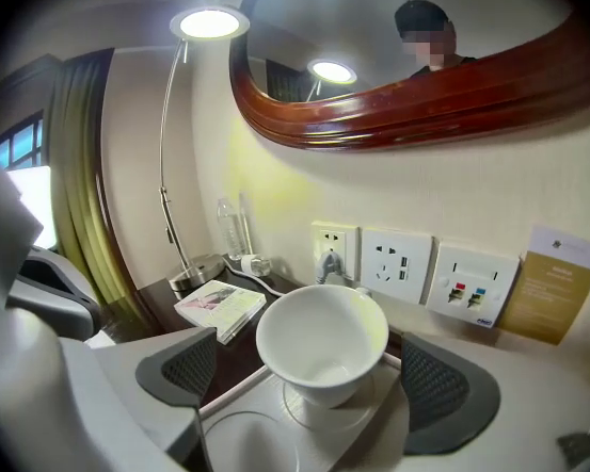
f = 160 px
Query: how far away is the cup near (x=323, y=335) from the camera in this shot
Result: Somewhere near 12.5 centimeters.
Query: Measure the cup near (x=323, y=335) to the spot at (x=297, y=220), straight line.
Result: Close to 22.3 centimeters.
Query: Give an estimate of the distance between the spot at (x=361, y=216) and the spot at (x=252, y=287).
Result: approx 27.7 centimeters
